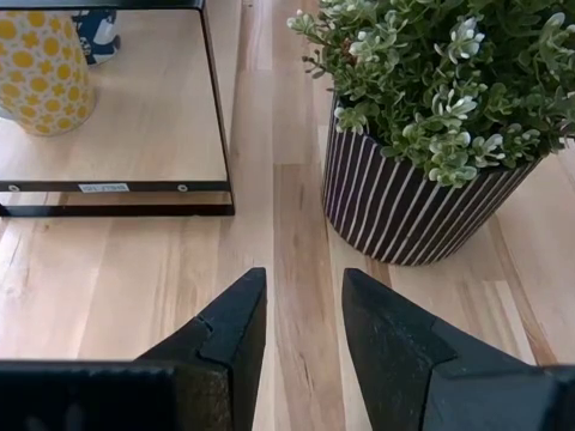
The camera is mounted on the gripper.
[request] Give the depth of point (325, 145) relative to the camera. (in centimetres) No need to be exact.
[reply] 37
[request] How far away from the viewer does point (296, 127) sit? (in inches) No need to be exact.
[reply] 15
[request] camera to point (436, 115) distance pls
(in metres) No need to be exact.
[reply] 0.17
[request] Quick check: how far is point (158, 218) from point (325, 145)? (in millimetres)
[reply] 168
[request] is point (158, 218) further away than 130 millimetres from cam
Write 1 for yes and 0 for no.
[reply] 1
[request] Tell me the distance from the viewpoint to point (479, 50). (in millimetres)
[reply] 166
